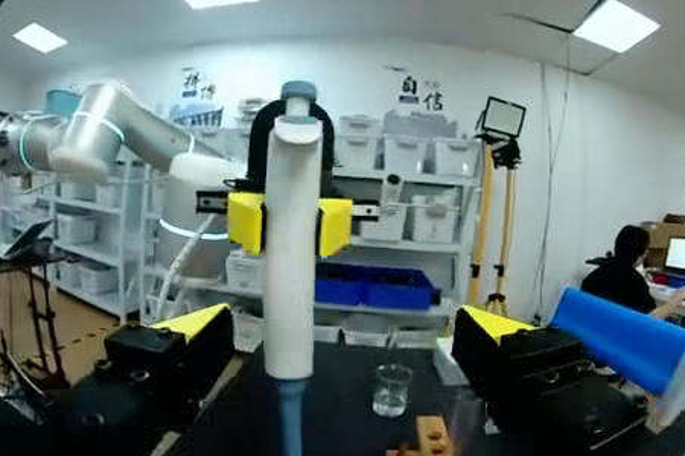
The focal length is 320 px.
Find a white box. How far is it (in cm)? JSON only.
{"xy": [405, 152], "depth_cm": 198.7}
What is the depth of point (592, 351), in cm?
26.5
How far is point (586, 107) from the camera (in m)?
2.379
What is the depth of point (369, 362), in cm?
69.0
